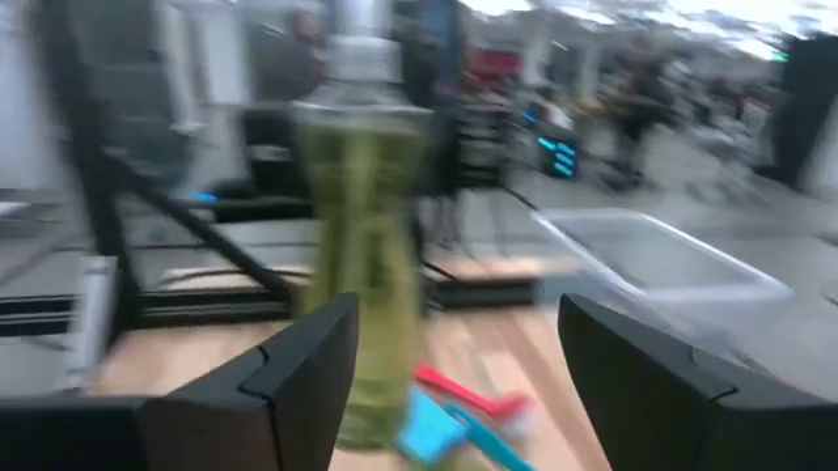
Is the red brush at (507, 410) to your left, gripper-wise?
no

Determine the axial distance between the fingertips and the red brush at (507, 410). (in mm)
263 millimetres

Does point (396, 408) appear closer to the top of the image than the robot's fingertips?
no

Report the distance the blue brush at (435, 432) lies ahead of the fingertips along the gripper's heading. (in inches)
8.9 inches

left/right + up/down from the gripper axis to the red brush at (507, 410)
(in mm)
82 millimetres right; 278 millimetres down

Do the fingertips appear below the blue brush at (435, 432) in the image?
no

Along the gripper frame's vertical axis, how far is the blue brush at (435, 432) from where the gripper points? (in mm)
270 millimetres down

